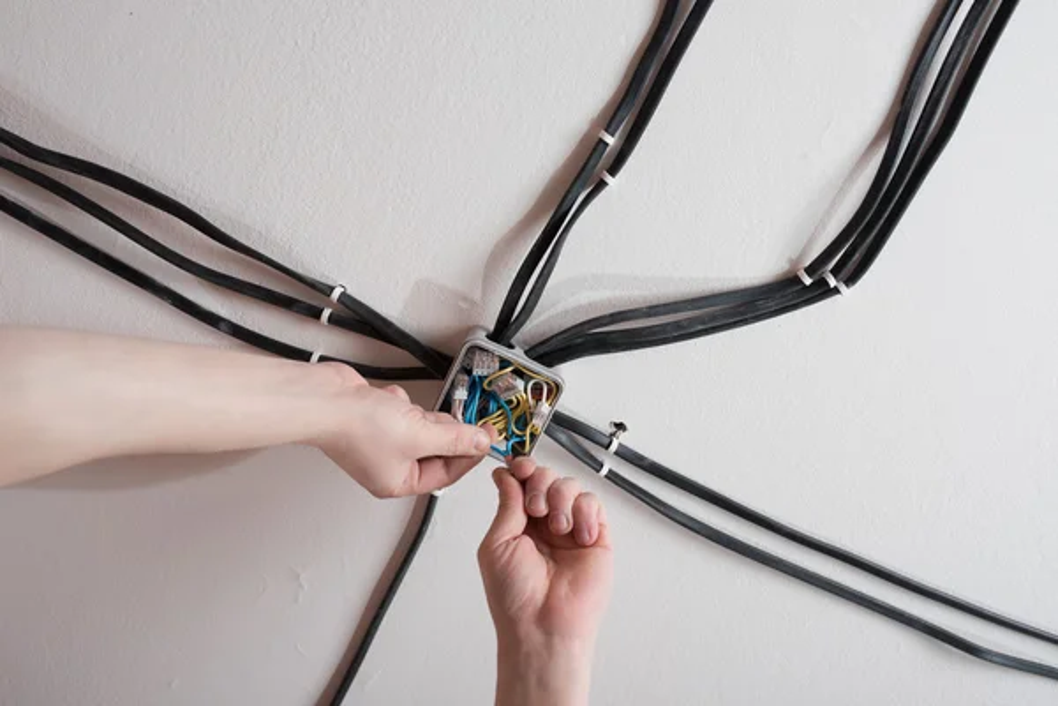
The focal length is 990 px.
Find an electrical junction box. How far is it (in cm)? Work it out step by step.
Position in the image: (501, 394)
Edge pixels: (455, 357), (543, 429)
Size in the image = √((543 − 455)² + (429 − 357)²) = 114 px
Physical size ≈ 8.5 cm
Distance = focal length × physical size / size in the image = 990 × 8.5 / 114 = 73.8 cm
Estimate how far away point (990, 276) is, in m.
0.723
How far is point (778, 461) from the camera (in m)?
0.795
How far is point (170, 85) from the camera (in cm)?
70.4
